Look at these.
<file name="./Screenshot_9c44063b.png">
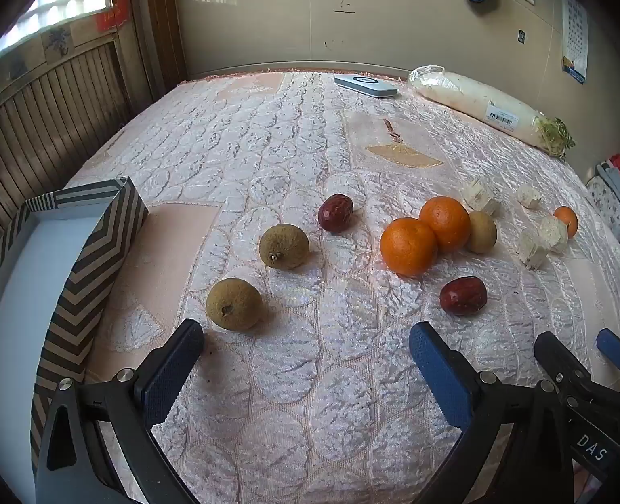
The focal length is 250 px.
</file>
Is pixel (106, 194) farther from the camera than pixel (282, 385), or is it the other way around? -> pixel (106, 194)
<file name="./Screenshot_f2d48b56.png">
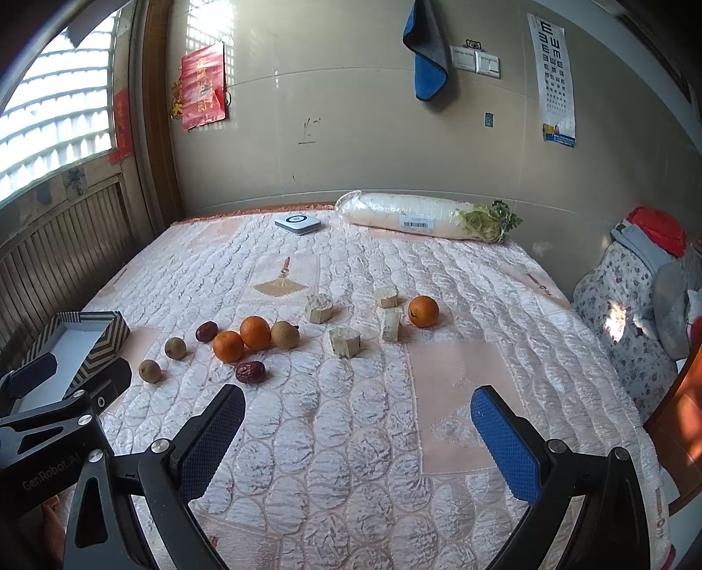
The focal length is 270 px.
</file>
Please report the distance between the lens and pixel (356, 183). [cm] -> 76.5cm
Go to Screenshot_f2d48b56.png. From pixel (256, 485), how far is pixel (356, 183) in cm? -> 80.2cm
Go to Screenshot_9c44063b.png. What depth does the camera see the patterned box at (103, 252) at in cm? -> 11.3cm
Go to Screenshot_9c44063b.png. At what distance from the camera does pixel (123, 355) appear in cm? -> 9.8cm
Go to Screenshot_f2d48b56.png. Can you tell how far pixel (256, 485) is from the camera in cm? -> 15.5cm
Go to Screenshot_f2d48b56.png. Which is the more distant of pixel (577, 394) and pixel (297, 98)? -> pixel (297, 98)
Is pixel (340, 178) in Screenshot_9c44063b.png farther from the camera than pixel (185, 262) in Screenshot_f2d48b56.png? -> no
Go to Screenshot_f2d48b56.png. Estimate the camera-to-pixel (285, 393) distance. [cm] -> 21.9cm
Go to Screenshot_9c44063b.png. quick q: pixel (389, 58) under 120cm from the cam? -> yes
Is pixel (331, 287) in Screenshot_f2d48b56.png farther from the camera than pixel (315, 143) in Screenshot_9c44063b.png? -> yes
